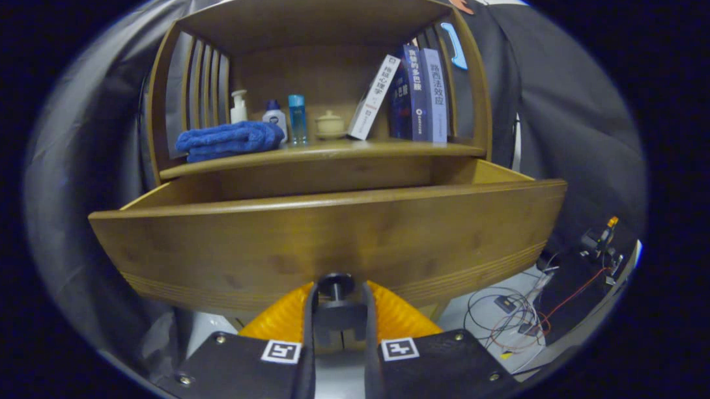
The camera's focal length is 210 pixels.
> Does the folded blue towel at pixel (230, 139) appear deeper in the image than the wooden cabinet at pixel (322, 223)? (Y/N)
Y
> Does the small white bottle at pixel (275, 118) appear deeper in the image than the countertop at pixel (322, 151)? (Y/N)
Y
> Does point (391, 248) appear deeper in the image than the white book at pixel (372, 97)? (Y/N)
N
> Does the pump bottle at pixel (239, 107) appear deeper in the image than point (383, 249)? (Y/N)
Y
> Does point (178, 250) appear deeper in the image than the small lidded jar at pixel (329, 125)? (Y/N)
N
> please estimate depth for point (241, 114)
I'd estimate 18.1 in.
